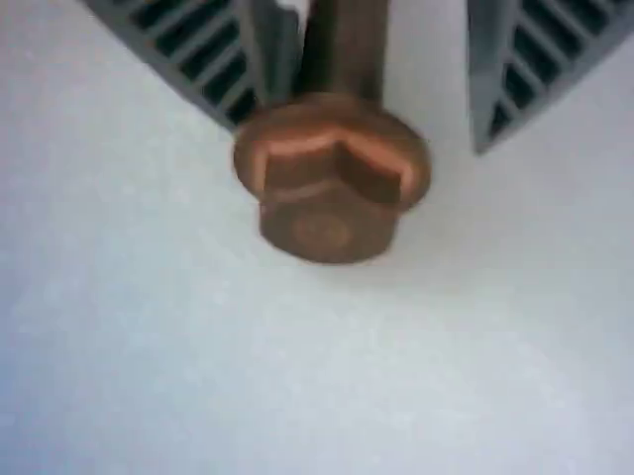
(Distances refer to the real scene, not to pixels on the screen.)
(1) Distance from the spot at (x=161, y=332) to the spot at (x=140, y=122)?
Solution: 5.8 centimetres or so.
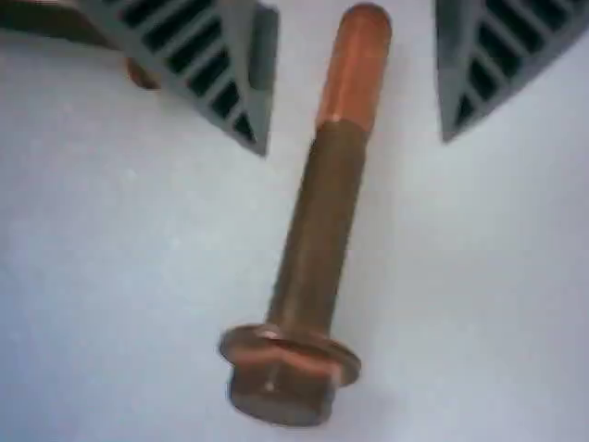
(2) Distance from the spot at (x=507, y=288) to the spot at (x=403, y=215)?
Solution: 5.5 centimetres or so.
